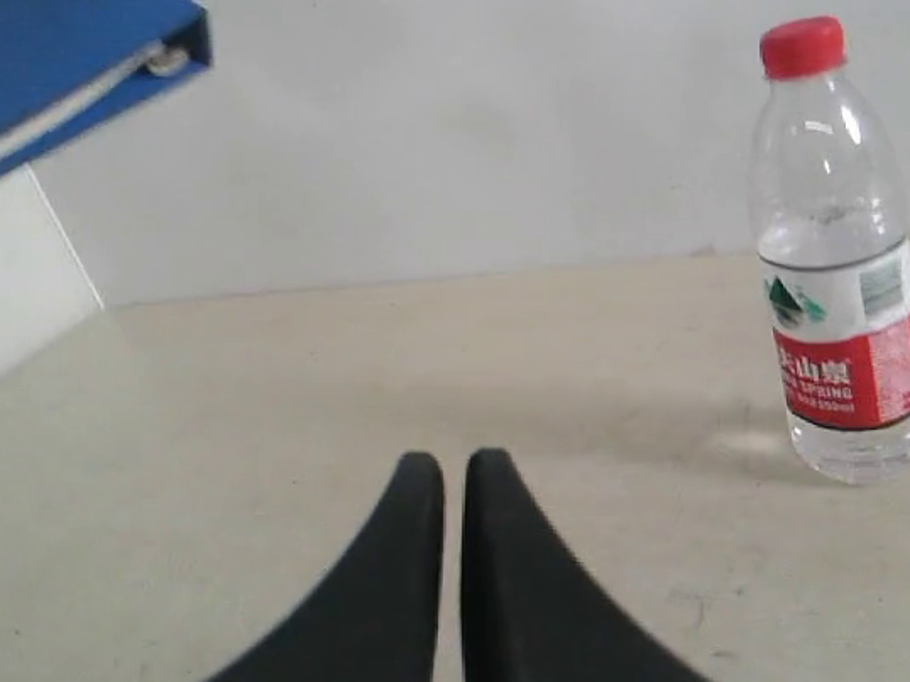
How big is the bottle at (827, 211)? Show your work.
Actual size ≈ 22.3 cm
Edge pixels: (793, 23), (877, 479)
Apparent size = √((877 − 793)² + (479 − 23)²) = 464 px
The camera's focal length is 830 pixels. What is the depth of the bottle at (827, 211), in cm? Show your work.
Distance = focal length × actual size ÷ apparent size = 830 × 22.3 ÷ 464 = 39.9 cm
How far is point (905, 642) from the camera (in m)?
0.333
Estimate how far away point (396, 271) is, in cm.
87.5
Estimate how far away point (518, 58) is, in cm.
68.7
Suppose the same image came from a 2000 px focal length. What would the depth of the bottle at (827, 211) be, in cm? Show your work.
Distance = focal length × actual size ÷ apparent size = 2000 × 22.3 ÷ 464 = 96.1 cm
